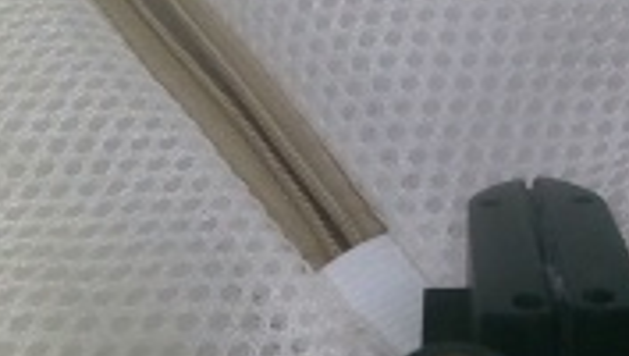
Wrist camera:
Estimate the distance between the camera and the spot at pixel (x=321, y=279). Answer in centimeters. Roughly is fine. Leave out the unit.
9
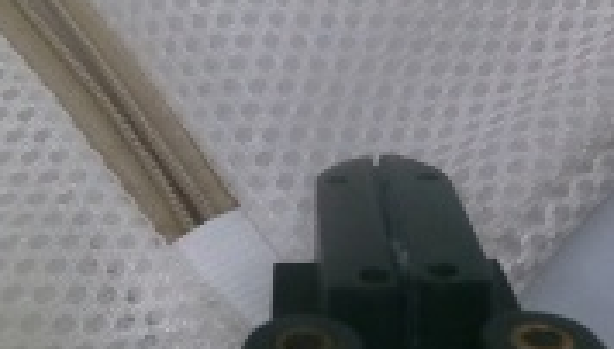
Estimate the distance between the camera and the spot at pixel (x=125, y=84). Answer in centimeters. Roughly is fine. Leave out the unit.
10
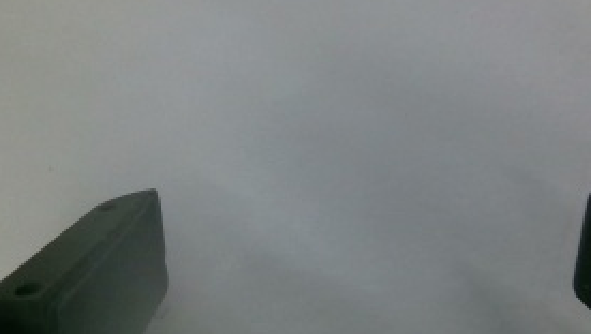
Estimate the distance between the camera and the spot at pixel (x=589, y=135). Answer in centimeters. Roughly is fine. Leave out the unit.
14
